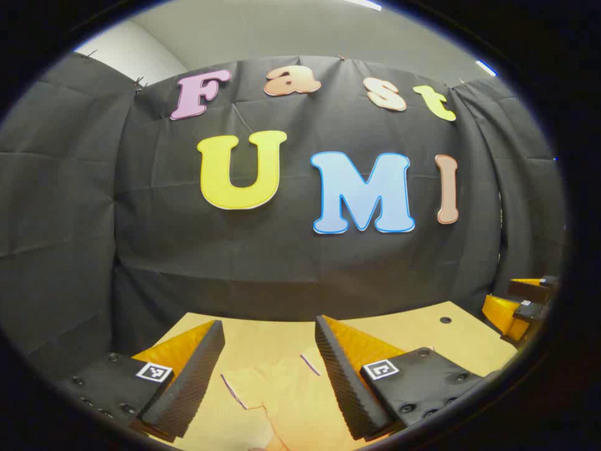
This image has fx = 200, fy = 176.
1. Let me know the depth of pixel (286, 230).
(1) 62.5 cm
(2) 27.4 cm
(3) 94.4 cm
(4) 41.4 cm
1
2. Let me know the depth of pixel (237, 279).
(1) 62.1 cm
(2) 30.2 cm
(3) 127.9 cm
1
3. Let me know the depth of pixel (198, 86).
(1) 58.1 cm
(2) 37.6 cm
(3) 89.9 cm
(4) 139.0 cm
1
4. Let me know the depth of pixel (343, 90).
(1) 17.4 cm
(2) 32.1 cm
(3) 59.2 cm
3
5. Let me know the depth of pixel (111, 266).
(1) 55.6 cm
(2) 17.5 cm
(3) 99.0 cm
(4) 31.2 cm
1
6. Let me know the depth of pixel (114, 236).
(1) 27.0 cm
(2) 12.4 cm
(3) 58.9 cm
3
